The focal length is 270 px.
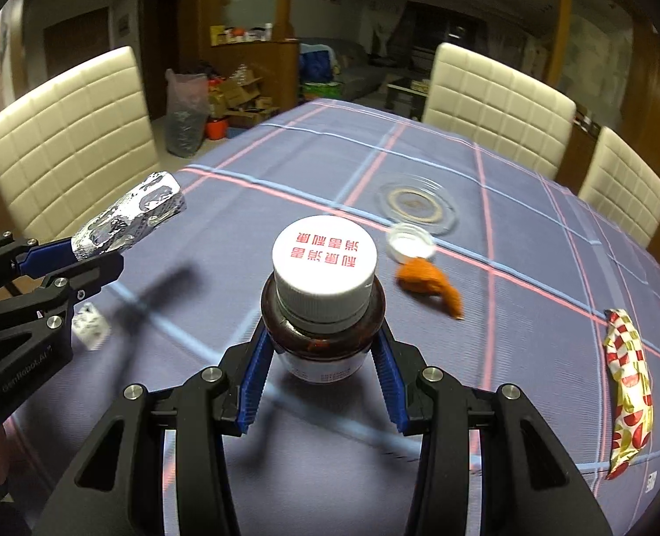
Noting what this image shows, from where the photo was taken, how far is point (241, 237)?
213mm

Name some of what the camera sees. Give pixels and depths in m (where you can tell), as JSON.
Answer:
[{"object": "clear round dish", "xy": [417, 202]}, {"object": "orange scrap", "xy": [428, 279], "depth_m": 0.174}, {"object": "brown medicine bottle", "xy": [323, 325], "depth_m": 0.077}, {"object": "red-and-gold wrapper", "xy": [629, 395]}, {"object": "loose white cap", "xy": [411, 246], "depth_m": 0.214}]

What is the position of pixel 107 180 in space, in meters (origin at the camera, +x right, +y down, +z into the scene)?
(-0.491, -0.191, 0.428)

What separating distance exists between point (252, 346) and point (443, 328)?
0.444 ft

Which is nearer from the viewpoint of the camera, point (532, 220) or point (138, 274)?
point (138, 274)

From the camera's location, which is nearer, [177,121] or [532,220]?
[532,220]

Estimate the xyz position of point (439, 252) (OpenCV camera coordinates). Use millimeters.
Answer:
(95, -13, 223)

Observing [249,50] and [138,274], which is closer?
[138,274]

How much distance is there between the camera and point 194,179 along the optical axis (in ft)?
0.88

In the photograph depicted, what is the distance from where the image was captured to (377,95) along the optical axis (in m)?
3.52

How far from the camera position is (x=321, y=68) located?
213.0 cm

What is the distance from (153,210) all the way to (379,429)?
0.574 feet

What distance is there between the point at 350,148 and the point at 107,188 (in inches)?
21.02

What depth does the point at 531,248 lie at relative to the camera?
24.5 centimetres

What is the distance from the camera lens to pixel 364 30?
4.01 m

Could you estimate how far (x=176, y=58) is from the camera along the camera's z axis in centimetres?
202.2

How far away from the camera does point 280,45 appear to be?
1571mm

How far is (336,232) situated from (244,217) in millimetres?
173
